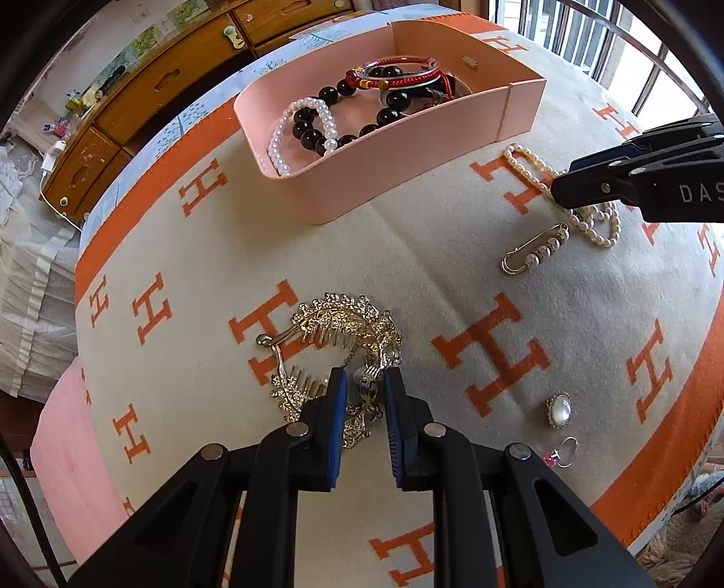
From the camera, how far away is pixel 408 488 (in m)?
0.062

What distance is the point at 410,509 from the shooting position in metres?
0.112

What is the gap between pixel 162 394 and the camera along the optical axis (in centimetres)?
15.5

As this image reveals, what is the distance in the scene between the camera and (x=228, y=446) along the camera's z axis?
13.8cm

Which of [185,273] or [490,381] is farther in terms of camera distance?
[185,273]

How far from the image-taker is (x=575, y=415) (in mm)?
104

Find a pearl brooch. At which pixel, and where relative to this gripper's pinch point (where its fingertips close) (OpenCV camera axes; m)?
[559, 409], offset (0.096, 0.014, -0.028)

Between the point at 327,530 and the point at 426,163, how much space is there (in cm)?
21.5

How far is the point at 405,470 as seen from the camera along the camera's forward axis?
62 mm

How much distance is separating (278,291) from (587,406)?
0.183 metres

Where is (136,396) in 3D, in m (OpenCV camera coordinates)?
(-0.179, 0.071, 0.160)

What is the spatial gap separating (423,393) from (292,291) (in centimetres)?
8.6

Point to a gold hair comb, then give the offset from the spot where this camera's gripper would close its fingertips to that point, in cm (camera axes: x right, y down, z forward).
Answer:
[335, 334], offset (-1.2, -2.1, 0.8)

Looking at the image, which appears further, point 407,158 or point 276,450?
point 407,158

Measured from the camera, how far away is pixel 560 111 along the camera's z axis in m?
0.140

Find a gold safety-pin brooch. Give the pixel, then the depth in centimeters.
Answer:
(534, 251), 12.2 centimeters

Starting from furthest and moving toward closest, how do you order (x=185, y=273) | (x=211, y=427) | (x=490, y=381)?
(x=185, y=273)
(x=211, y=427)
(x=490, y=381)

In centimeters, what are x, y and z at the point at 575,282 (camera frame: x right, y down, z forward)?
(11.7, -1.4, 11.8)

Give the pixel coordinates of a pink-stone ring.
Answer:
(564,452)

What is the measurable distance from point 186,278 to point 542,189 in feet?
0.795

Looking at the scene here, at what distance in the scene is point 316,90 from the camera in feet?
0.570
